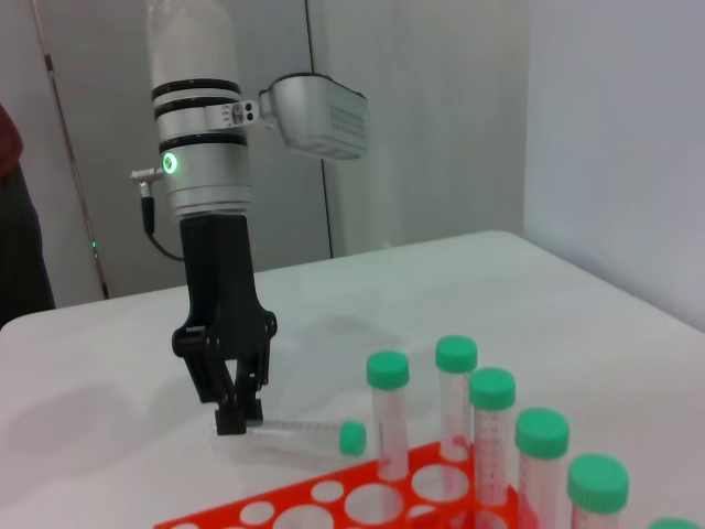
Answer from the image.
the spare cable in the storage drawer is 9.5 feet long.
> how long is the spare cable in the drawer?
9.5 feet
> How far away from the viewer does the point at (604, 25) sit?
About 0.66m.
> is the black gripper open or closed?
mostly closed
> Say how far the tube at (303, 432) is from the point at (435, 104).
About 1.02m.
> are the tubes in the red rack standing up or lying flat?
they're standing upright in the rack.
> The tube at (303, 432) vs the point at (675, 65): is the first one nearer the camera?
Yes.
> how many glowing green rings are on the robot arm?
there's one glowing green ring on the arm.
